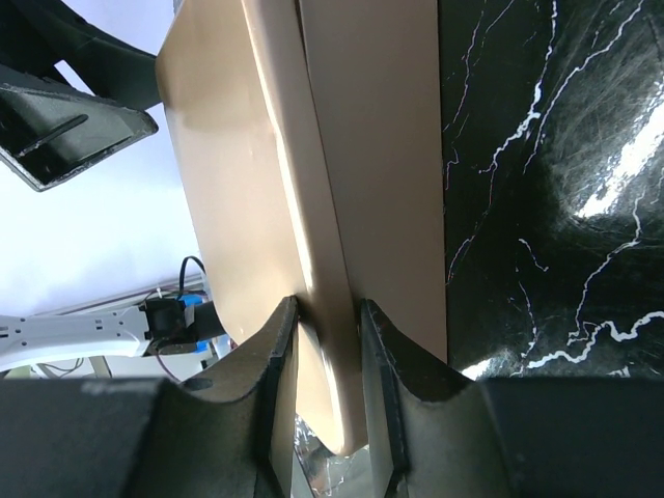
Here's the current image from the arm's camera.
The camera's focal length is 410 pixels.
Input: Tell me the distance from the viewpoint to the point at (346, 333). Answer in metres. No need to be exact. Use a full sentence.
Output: The depth of the point at (346, 333) is 0.14 m.
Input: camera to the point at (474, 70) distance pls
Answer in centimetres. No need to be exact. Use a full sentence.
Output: In this image, the depth of the point at (474, 70) is roughly 13 cm.
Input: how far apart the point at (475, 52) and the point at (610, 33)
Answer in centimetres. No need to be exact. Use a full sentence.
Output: A straight line from the point at (475, 52) to the point at (610, 33) would be 4 cm long.
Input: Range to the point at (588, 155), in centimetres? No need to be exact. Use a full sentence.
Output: The estimated depth of the point at (588, 155) from the camera is 11 cm.
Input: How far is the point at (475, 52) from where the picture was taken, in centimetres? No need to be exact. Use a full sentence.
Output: The estimated depth of the point at (475, 52) from the camera is 13 cm.
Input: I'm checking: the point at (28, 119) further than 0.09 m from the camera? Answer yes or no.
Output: Yes
